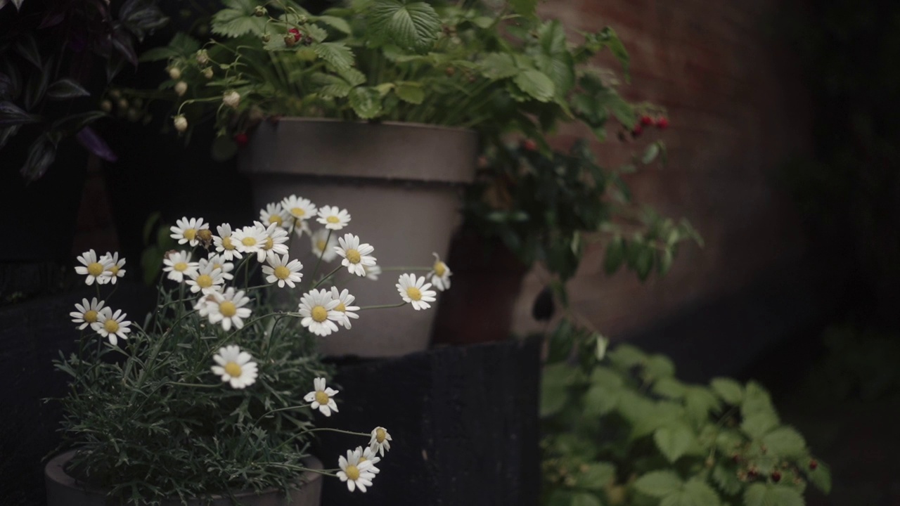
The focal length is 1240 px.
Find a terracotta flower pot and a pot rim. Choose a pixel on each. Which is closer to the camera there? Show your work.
Terracotta flower pot: pixel (377, 204), depth ≈ 118.6 cm
Pot rim: pixel (68, 482), depth ≈ 96.1 cm
Comparison: 96.1 < 118.6
Answer: pot rim
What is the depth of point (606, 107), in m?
1.312
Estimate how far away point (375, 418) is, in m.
1.182
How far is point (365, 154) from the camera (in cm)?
116.6
